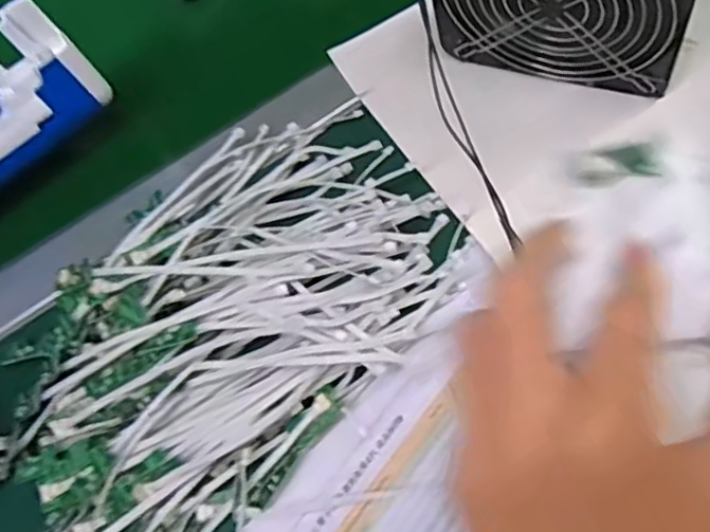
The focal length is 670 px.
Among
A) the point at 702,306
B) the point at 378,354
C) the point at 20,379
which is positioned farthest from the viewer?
the point at 20,379

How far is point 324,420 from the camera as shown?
364 mm

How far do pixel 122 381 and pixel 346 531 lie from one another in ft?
0.469

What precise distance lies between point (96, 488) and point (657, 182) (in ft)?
1.008

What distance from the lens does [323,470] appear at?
1.195ft

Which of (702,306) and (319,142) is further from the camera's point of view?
(319,142)

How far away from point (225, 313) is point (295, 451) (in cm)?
8.1

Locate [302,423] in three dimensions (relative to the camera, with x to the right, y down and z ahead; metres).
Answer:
(-0.024, 0.079, 0.363)

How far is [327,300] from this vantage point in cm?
37.9

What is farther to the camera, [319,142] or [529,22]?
[319,142]

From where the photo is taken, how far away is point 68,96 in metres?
0.443

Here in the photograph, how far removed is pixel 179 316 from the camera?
0.389 meters

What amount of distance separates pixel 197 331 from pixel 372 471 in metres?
0.117

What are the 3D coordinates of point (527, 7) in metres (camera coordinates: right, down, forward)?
(0.100, -0.149, 0.364)

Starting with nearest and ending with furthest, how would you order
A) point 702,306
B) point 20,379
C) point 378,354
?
point 702,306, point 378,354, point 20,379

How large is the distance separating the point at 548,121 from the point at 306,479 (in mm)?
261

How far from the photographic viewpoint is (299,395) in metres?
0.360

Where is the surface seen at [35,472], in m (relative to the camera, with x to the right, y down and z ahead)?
(-0.162, 0.105, 0.398)

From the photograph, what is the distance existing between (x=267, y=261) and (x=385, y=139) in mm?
114

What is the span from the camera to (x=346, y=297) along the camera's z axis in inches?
14.90

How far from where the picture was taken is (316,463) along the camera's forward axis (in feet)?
1.197

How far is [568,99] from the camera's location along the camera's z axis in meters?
0.417
